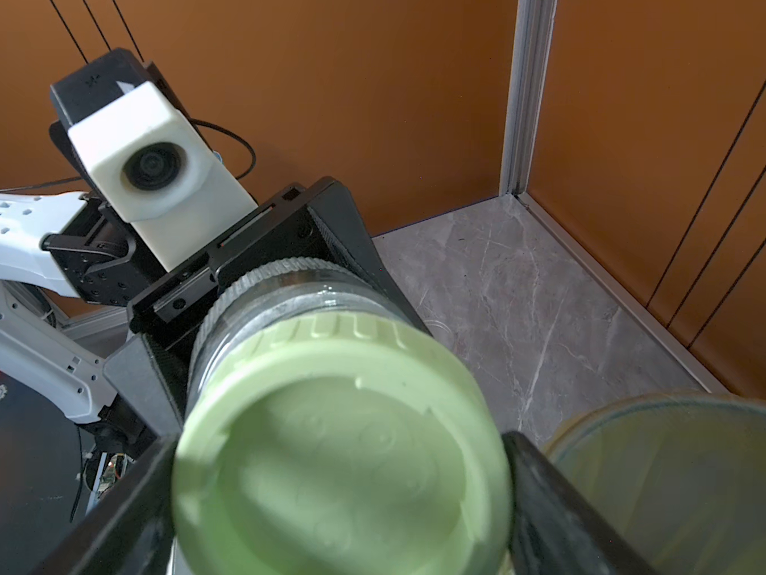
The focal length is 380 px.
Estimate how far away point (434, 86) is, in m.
0.688
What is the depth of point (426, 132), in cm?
74.1
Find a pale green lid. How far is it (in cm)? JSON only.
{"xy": [343, 478], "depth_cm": 8.7}
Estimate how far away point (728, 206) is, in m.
0.448
